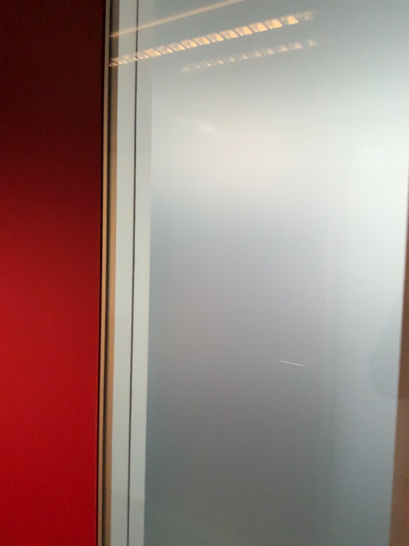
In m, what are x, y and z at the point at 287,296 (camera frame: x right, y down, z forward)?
(0.13, 0.04, 0.68)

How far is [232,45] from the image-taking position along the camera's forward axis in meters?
0.71

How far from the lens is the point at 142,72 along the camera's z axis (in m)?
0.77

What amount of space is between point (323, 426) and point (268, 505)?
0.16 meters

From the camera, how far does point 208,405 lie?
2.46ft

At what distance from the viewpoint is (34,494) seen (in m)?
0.83

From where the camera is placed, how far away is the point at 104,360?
2.41 ft

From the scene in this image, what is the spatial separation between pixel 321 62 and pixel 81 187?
41 cm

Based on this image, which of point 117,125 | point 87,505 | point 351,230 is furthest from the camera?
point 87,505

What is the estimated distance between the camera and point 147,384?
81 cm

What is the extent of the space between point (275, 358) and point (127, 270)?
277 mm

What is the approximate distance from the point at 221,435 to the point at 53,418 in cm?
30

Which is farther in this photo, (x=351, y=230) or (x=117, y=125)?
(x=117, y=125)

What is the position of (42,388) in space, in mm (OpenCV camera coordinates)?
(-289, 217, 813)

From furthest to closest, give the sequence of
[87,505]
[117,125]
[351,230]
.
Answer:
[87,505], [117,125], [351,230]

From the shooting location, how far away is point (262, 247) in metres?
0.69

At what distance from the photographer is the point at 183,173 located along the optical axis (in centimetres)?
76

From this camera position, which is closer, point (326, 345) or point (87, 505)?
point (326, 345)

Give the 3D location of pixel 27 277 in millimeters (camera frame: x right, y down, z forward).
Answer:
(-321, 19, 827)

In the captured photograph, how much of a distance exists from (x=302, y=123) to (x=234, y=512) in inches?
24.2

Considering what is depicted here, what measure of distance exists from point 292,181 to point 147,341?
375mm

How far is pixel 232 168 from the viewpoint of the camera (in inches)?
28.2
